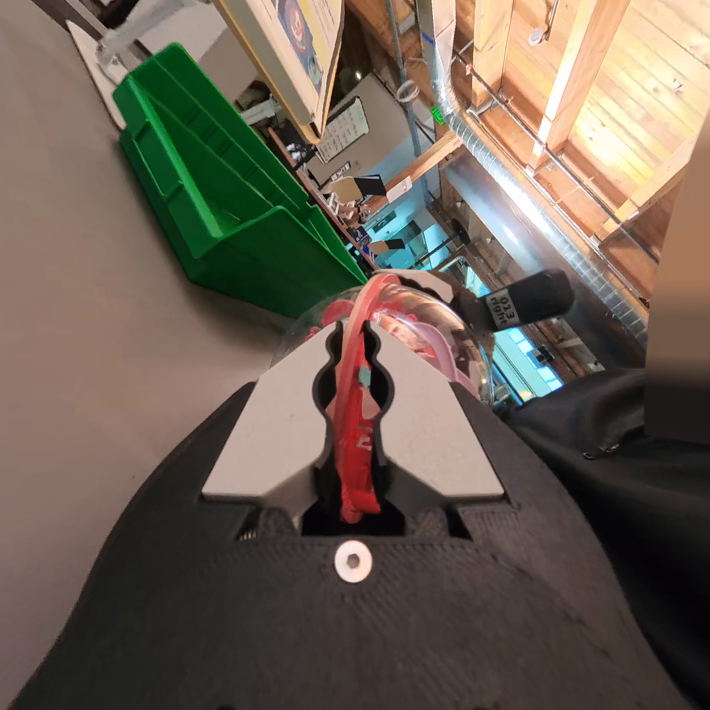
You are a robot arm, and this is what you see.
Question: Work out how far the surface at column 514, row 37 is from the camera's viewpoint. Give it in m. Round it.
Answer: ~3.37 m.

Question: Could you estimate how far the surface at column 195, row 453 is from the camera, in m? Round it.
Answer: ~0.07 m.

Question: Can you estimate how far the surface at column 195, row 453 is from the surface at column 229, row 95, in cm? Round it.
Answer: ~640 cm.

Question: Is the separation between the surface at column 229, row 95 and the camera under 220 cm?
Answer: No.

